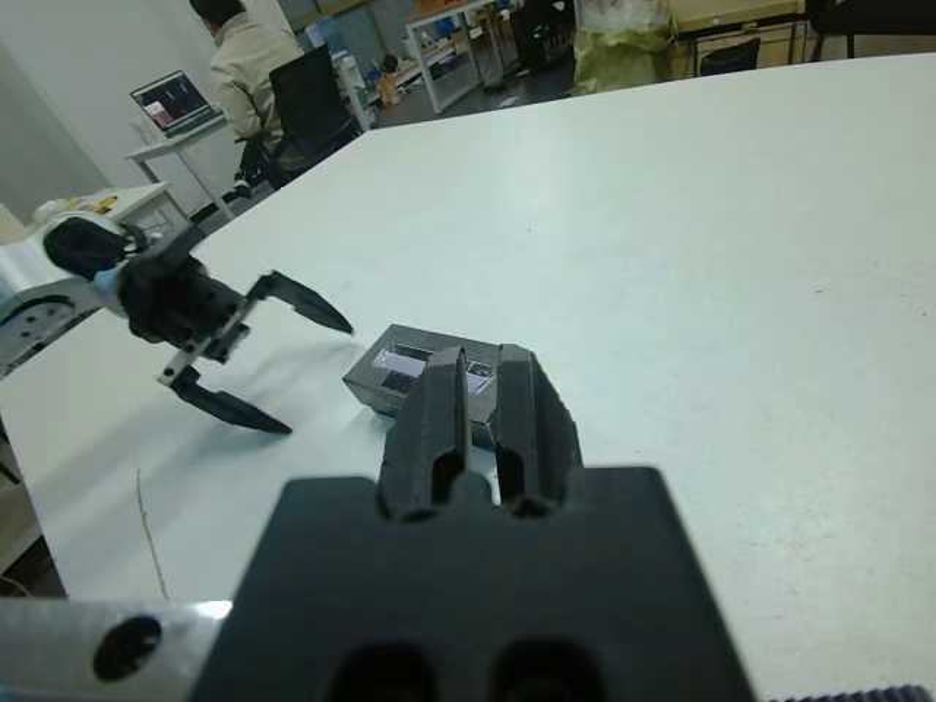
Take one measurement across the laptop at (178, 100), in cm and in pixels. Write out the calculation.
Real size ≈ 30.2 cm
Opposite edges: (153, 122), (193, 88)
Apparent size = √((193 - 153)² + (122 - 88)²) = 52 px
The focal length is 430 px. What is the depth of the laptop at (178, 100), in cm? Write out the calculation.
Depth = focal length × real size / apparent size = 430 × 30.2 / 52 = 249.7 cm
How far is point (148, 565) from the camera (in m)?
0.266
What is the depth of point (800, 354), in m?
0.226
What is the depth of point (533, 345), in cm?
29.7
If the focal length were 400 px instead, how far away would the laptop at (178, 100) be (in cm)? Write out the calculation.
Depth = focal length × real size / apparent size = 400 × 30.2 / 52 = 232.3 cm
